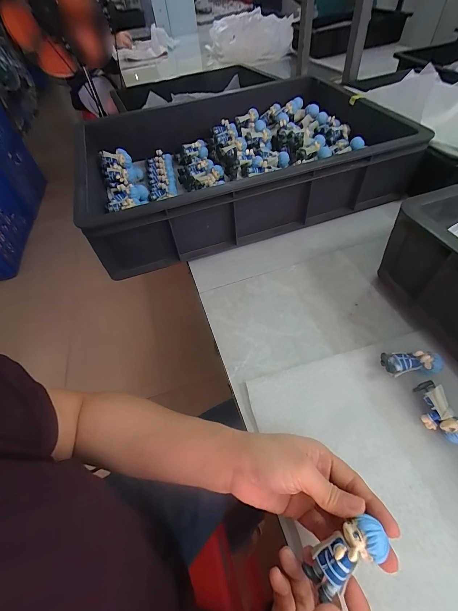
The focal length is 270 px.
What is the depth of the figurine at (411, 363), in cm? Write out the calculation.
Edges: (381, 365), (442, 361)
Actual size: about 7.3 cm
Size in pixels = sqrt((442 - 381)^2 + (365 - 361)^2) = 61 px
Depth = focal length * actual size / size in pixels = 270 * 7.3 / 61 = 32.3 cm
